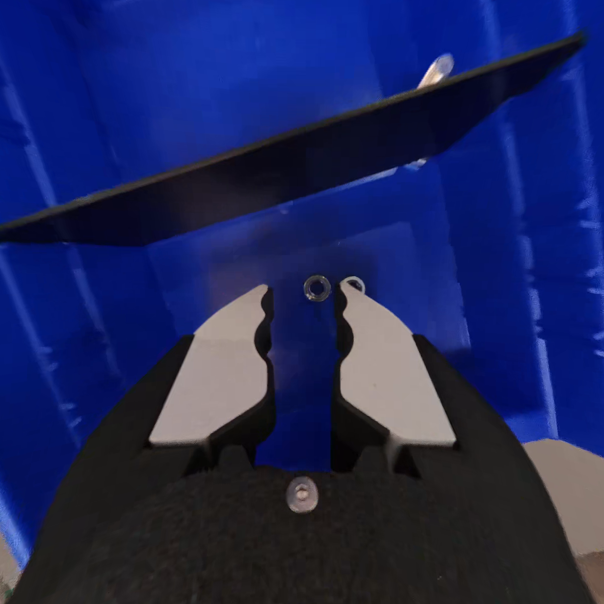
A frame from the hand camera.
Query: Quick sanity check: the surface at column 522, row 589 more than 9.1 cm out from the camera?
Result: No.
